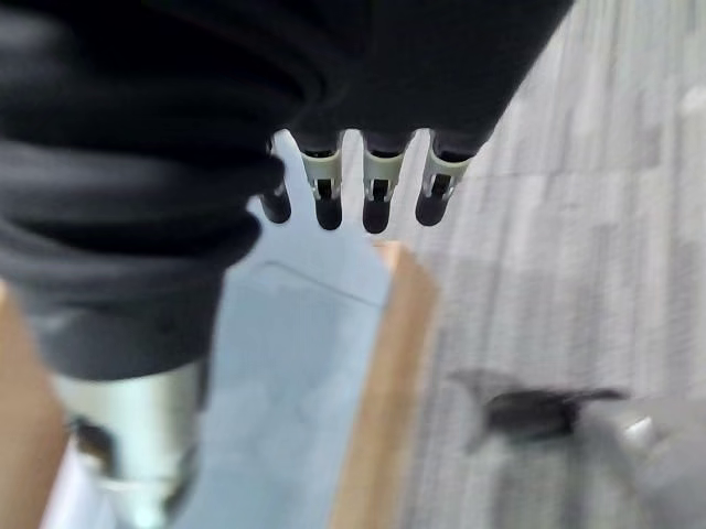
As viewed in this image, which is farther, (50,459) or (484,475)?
(484,475)

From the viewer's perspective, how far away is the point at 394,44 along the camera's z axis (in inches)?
2.48

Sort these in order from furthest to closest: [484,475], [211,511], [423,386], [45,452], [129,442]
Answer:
1. [423,386]
2. [484,475]
3. [211,511]
4. [45,452]
5. [129,442]

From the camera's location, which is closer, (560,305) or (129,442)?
(129,442)

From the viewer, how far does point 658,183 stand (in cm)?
54.0

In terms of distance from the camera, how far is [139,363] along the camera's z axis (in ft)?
0.249

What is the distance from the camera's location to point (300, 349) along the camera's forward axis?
36.7cm

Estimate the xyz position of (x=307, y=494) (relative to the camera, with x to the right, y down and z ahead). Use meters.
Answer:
(-0.036, 0.266, 0.435)

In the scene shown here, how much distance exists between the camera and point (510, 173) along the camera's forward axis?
67.3cm

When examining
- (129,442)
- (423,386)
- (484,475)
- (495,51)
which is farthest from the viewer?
(423,386)

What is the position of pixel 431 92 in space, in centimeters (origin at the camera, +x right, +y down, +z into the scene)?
(2.1, -4.2, 7.7)

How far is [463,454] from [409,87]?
626 mm

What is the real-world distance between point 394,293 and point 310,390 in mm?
212

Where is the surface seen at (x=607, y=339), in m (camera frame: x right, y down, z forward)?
(0.402, 0.087, 0.517)

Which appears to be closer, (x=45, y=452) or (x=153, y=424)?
(x=153, y=424)

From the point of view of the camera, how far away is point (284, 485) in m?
0.389

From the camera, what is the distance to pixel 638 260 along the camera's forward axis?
525 millimetres

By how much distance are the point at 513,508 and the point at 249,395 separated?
1.508 feet

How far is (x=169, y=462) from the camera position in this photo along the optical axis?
0.391 feet

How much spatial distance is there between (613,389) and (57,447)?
63.7cm

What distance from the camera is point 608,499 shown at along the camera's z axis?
46.2 cm

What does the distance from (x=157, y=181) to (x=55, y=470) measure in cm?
27.8
